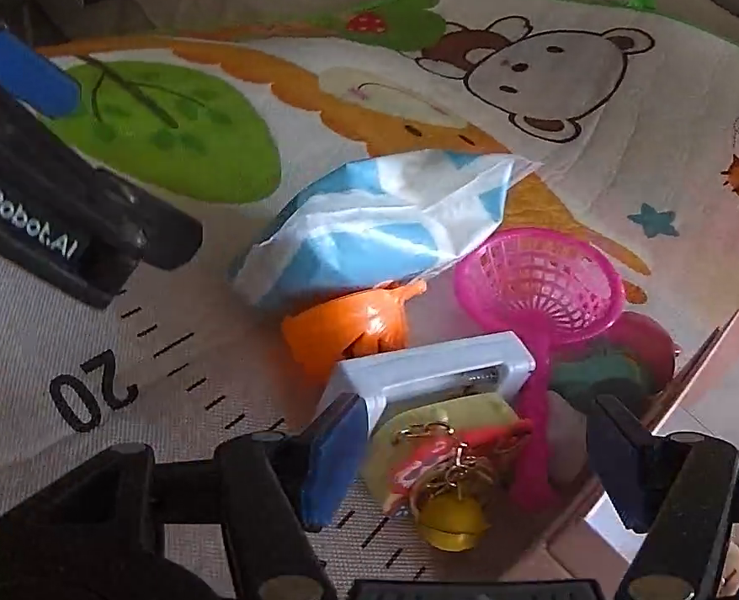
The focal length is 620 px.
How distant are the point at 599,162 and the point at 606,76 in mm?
131

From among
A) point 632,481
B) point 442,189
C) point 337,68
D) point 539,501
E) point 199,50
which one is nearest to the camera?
point 632,481

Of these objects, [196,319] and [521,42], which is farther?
[521,42]

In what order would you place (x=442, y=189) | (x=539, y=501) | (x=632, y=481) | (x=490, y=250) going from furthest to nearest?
1. (x=490, y=250)
2. (x=442, y=189)
3. (x=539, y=501)
4. (x=632, y=481)

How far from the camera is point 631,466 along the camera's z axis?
95 mm

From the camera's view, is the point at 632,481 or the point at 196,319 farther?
the point at 196,319

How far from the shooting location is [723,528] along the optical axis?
6.4 centimetres

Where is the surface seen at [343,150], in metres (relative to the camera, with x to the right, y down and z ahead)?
(-0.017, -0.092, 0.379)

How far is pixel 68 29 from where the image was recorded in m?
1.191

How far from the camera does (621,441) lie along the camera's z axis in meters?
0.100

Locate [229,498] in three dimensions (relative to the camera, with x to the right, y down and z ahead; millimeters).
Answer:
(-19, 26, 79)

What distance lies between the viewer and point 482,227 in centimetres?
24.2

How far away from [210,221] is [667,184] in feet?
1.359

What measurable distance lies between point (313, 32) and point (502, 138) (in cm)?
31.6

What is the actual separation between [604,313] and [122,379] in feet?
0.692

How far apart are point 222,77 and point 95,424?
0.278 m

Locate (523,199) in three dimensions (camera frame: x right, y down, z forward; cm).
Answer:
(10.8, -7.1, 42.9)

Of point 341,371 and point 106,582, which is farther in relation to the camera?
point 341,371

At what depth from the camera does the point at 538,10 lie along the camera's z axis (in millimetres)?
722

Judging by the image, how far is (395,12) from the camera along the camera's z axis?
78.1 centimetres

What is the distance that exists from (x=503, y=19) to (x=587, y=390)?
2.081 ft

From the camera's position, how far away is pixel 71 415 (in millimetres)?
190

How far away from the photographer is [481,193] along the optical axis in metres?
0.240
